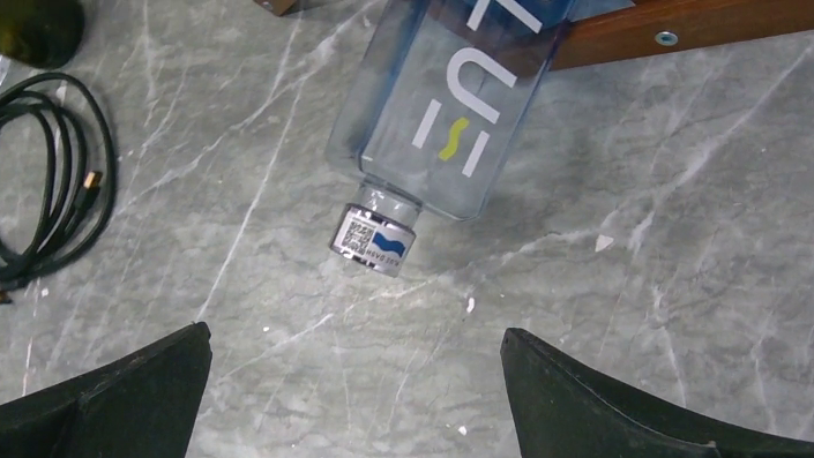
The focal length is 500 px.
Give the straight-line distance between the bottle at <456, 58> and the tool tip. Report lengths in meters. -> Around 0.112 metres.
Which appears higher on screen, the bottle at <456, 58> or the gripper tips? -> The bottle at <456, 58>.
